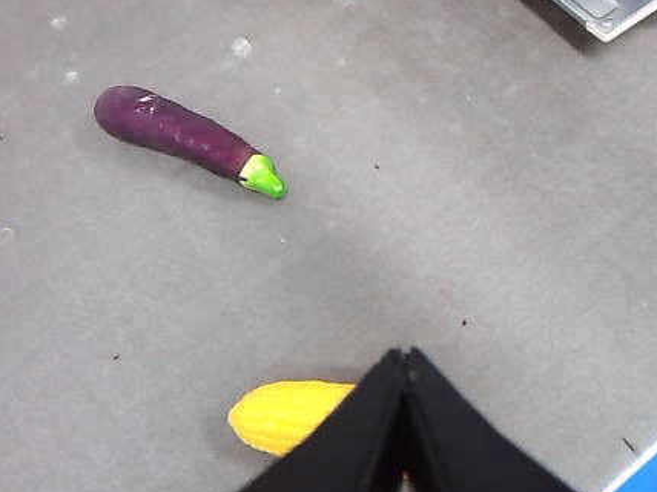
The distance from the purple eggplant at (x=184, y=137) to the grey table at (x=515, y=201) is 23.7 centimetres.
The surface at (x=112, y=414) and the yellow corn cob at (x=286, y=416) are 13.8 centimetres apart.
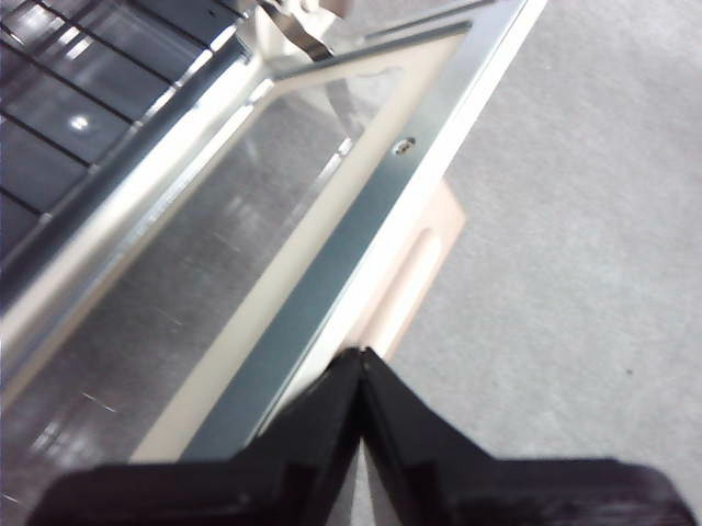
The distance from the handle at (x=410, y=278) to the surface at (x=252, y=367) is 6.2 centimetres.
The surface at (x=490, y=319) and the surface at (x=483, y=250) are 4.3 centimetres apart.
